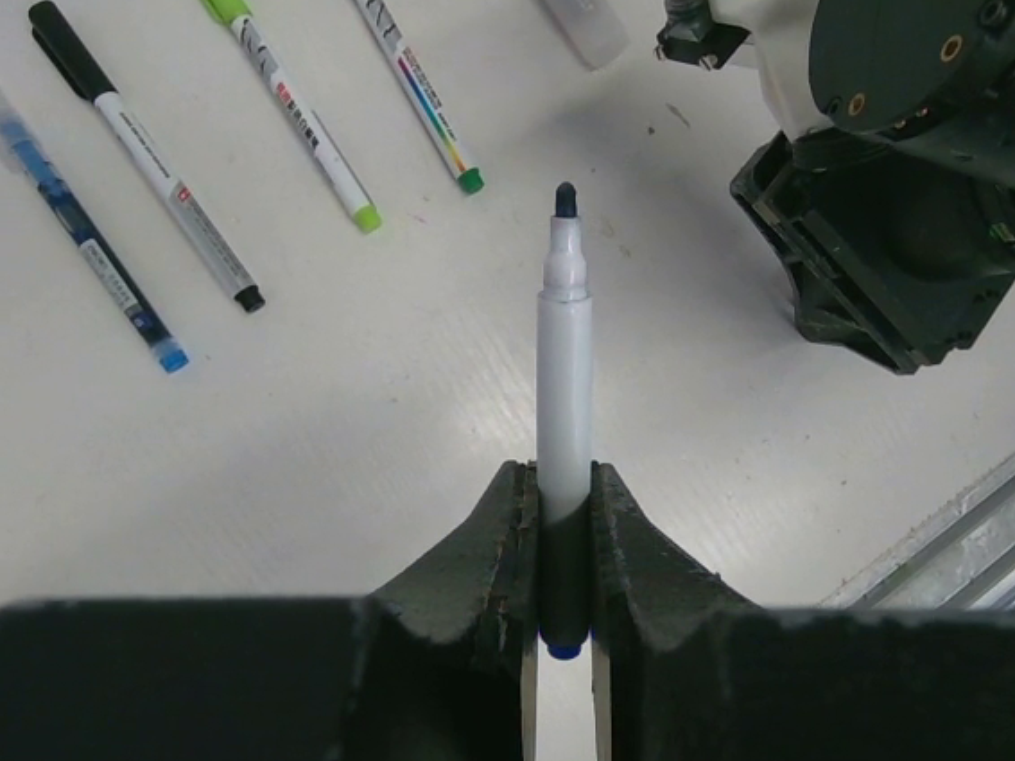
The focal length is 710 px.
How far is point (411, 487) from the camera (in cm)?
29.5
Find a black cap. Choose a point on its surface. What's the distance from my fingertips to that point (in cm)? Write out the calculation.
Where the fingertips would meet: pixel (567, 478), depth ≈ 14.9 cm
Black cap: pixel (54, 34), depth ≈ 27.0 cm
Forward = object depth - fingertip depth = 27.0 - 14.9 = 12.1 cm
Right of the fingertips ≈ -19.9 cm
Down from the fingertips ≈ -15.7 cm
Straight-line distance = √(forward² + right² + down²) = √(12.1² + (-19.9)² + (-15.7)²) = 28.1 cm
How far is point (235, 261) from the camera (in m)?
0.28
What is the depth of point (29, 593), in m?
0.26
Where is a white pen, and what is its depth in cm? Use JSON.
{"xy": [563, 377], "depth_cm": 11.3}
